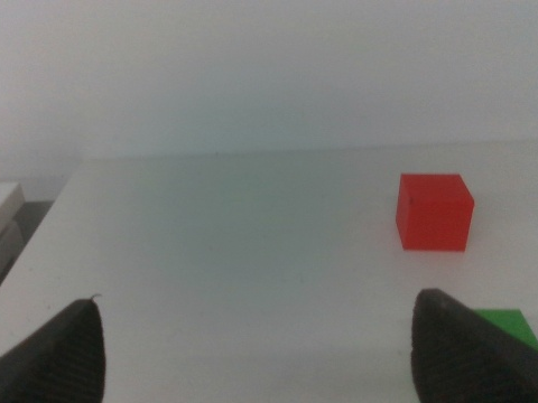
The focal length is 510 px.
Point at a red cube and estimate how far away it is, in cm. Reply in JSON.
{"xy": [436, 203], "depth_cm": 42.8}
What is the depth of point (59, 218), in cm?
53.0
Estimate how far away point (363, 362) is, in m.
0.339
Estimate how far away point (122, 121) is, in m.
0.632
